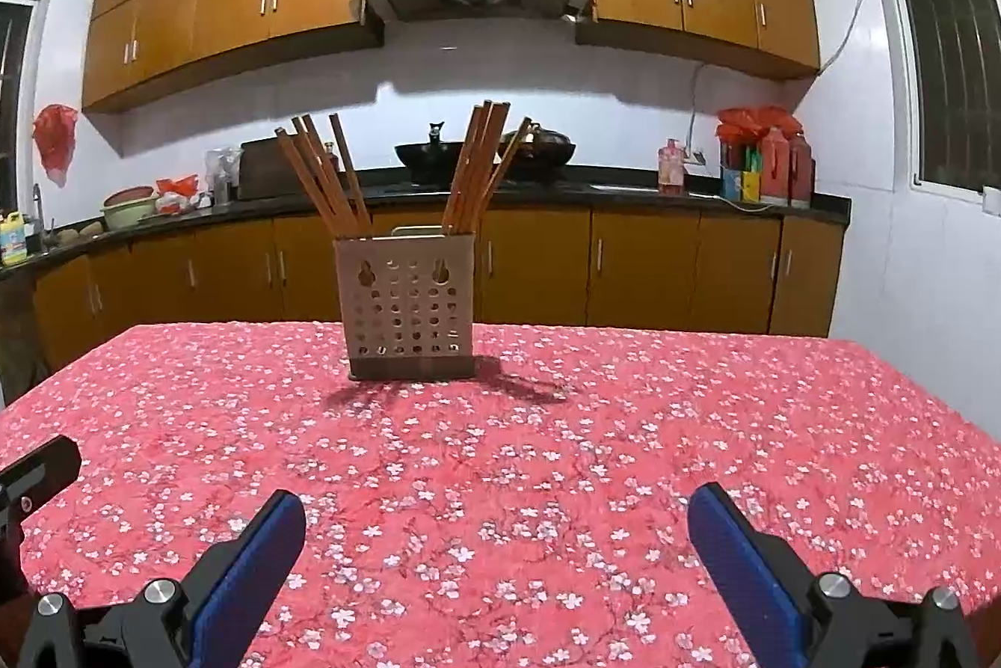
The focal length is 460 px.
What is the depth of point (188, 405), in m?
0.393
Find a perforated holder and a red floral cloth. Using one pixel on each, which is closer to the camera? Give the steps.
Perforated holder: at (405, 285), depth ≈ 42.5 cm
Red floral cloth: at (496, 596), depth ≈ 22.1 cm
Comparison: 22.1 < 42.5
Closer to the camera: red floral cloth
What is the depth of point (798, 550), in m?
0.231
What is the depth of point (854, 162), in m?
1.400
